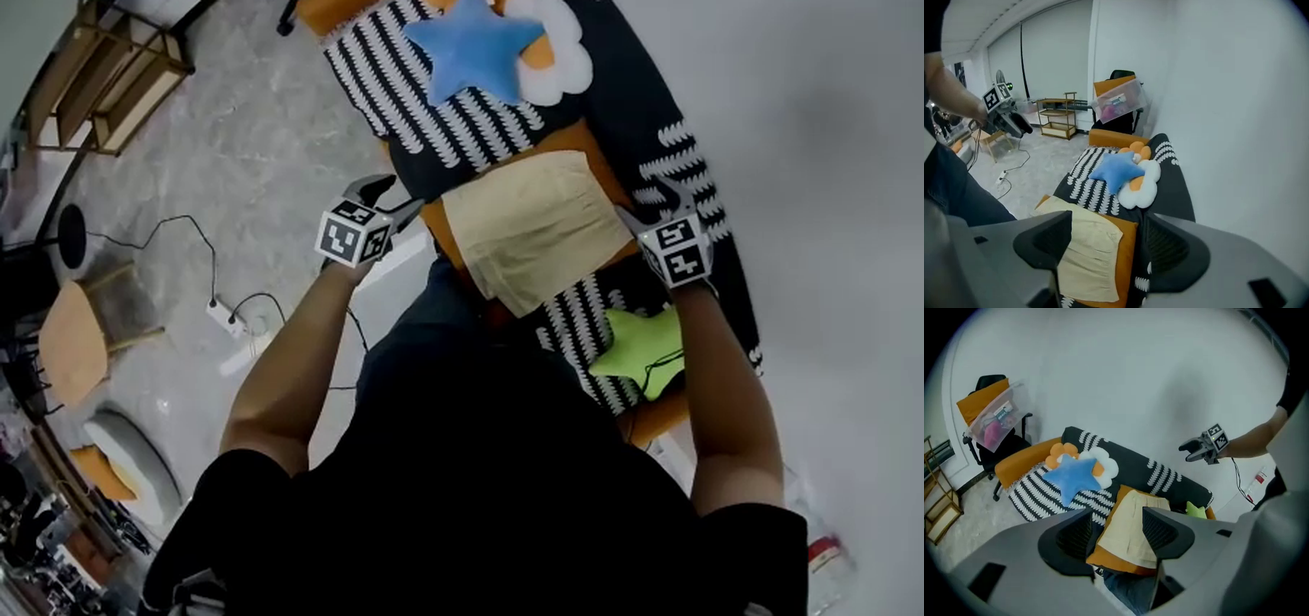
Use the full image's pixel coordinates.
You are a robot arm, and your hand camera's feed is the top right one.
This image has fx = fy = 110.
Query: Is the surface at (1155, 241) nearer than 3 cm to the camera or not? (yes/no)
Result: No.
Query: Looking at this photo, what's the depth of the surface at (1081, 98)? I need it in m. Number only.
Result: 1.804
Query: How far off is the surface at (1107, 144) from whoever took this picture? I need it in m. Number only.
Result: 1.032
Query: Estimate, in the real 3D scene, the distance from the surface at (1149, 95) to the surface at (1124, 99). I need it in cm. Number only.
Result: 59.0
